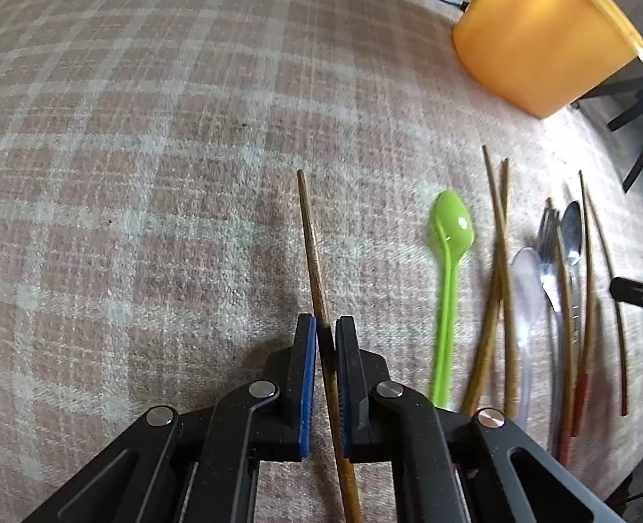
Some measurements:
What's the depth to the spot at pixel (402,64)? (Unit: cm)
20.3 cm.
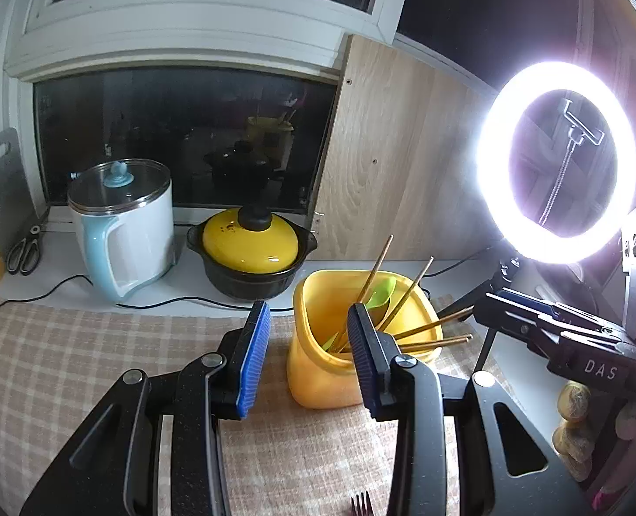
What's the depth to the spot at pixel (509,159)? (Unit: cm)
23.5 cm.
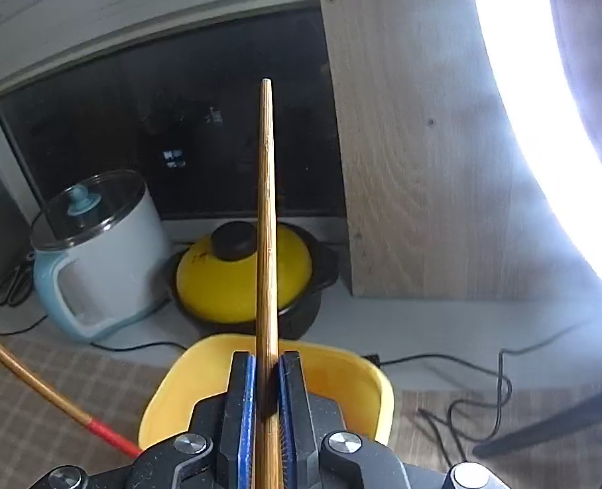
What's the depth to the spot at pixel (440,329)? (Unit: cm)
42.4 cm.
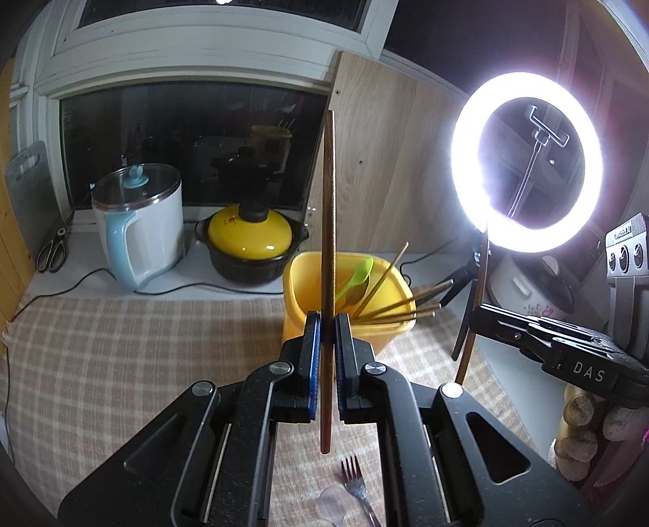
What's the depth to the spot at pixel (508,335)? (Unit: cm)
12.3 cm.
